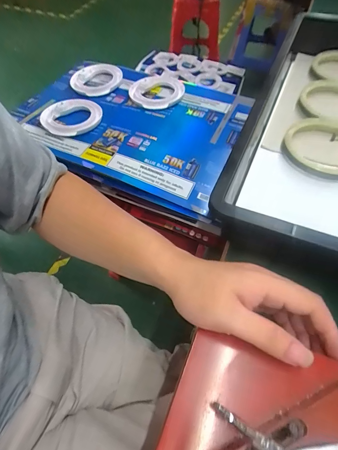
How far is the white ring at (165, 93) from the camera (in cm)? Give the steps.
Endpoints: (128, 92), (184, 92)
Physical size ≈ 14.1 cm
Size in the image = 184 - 128 = 56 px
Focal length ≈ 270 px
Depth = focal length * physical size / size in the image = 270 * 14.1 / 56 = 68.0 cm
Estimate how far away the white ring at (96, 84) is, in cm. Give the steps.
Endpoints: (70, 85), (122, 75)
Physical size ≈ 14.1 cm
Size in the image = sqrt((122 - 70)^2 + (85 - 75)^2) = 53 px
Depth = focal length * physical size / size in the image = 270 * 14.1 / 53 = 71.8 cm
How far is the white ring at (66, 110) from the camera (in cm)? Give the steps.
Endpoints: (39, 117), (102, 117)
Physical size ≈ 14.4 cm
Size in the image = 102 - 39 = 63 px
Depth = focal length * physical size / size in the image = 270 * 14.4 / 63 = 61.7 cm
